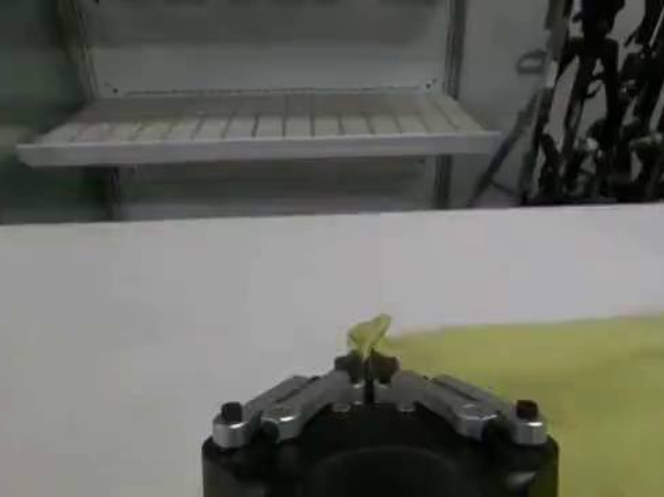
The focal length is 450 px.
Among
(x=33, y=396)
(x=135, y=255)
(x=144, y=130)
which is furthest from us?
(x=144, y=130)

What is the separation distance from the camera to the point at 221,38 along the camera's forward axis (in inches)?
42.40

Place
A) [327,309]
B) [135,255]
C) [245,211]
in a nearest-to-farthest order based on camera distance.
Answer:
[327,309] → [135,255] → [245,211]

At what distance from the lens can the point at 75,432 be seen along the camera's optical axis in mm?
229

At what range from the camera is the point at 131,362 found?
271 millimetres

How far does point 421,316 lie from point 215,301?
14.7cm

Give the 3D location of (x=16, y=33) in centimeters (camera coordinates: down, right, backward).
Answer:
(-41.0, -60.0, -85.7)

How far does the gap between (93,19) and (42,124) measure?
307mm

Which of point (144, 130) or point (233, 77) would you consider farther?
point (233, 77)

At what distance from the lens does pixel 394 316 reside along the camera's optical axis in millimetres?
307

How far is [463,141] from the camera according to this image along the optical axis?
2.793 feet

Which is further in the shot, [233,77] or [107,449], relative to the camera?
[233,77]

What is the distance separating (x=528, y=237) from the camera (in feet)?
1.32

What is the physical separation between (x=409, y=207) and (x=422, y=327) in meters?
1.02

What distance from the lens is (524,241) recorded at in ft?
1.30

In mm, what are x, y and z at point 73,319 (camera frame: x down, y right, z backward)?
(49, -177, -305)

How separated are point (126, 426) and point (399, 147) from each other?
0.72 metres

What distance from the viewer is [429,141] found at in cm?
84.8

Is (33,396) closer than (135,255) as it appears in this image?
Yes

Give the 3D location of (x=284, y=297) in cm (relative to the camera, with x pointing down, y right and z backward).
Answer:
(3.6, -3.5, -32.8)

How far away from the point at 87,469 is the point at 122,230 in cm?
24.9

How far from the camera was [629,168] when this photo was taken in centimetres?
107.2

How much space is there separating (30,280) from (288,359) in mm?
224
